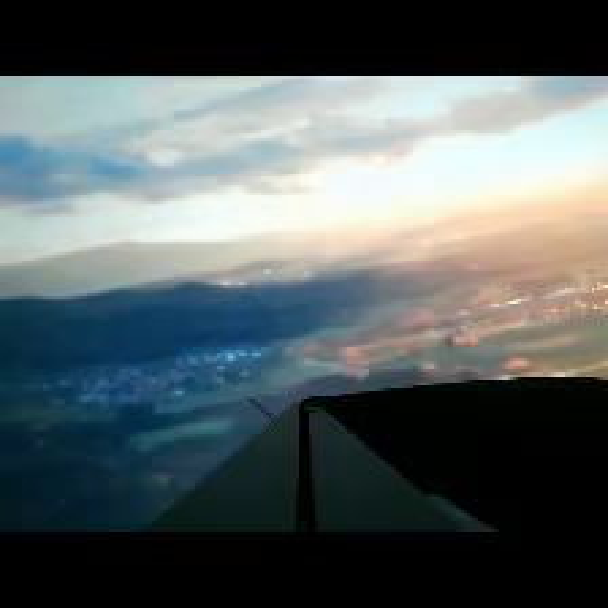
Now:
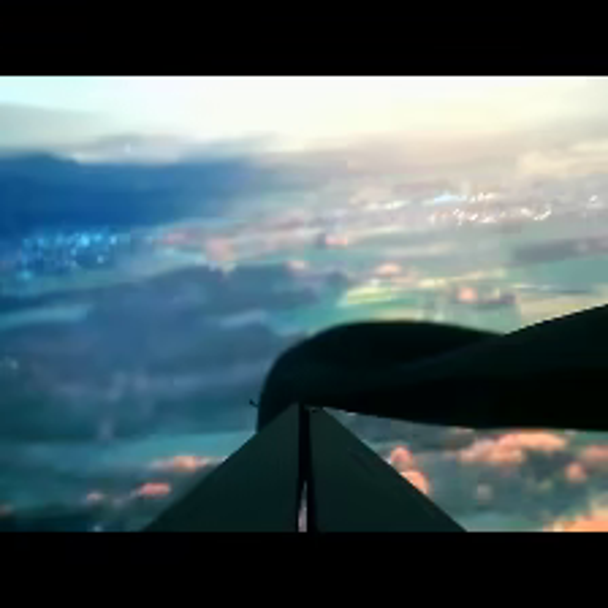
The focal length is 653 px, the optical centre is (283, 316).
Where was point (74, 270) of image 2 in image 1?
[221, 385]
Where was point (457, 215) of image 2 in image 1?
[579, 307]
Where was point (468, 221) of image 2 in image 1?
[591, 311]
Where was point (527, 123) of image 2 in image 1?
out of view
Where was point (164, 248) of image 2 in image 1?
[303, 358]
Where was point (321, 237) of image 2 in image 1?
[449, 338]
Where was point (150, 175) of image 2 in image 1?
[286, 293]
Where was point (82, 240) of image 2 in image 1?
[228, 356]
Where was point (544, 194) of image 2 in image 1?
out of view
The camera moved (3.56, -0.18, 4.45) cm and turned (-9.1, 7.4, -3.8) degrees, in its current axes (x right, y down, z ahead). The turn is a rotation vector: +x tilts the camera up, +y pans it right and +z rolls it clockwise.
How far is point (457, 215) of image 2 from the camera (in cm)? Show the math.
Same point in image 1: (579, 307)
Lens distortion: small
Without the rotation = (579, 307) rotated by (9.1, -7.4, 3.8) degrees = (489, 221)
Disparity in x = 489 - 457 = 32 px
Pixels from centre = 489 - 283 = 206 px
Depth = (focal length * move right - pixels from centre * move ahead) / disparity = (653 * 3.56 - 206 * 4.45) / 32 = (2324.68 - 916.7) / 32 = 1407.98 / 32 = 44.0 cm
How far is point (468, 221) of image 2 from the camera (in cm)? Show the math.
Same point in image 1: (591, 311)
Lens distortion: small
Without the rotation = (591, 311) rotated by (9.1, -7.4, 3.8) degrees = (499, 226)
Disparity in x = 499 - 468 = 31 px
Pixels from centre = 499 - 283 = 216 px
Depth = (focal length * move right - pixels from centre * move ahead) / disparity = (653 * 3.56 - 216 * 4.45) / 31 = (2324.68 - 961.2) / 31 = 1363.48 / 31 = 44.0 cm
